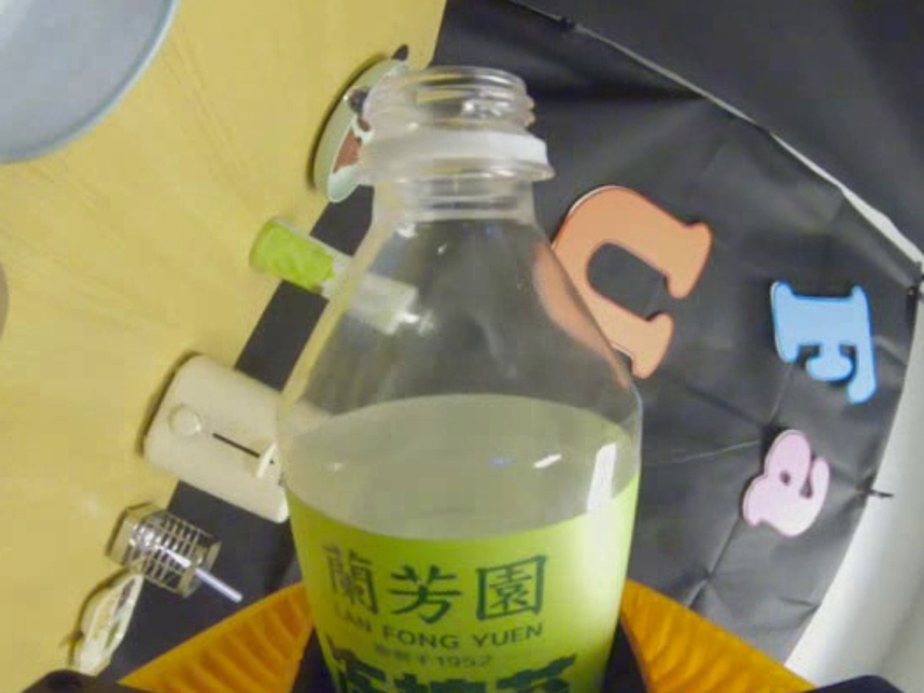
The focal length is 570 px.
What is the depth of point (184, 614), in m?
0.71
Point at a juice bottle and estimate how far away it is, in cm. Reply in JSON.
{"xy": [456, 427], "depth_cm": 7.6}
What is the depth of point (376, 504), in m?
0.08
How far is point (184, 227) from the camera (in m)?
0.48
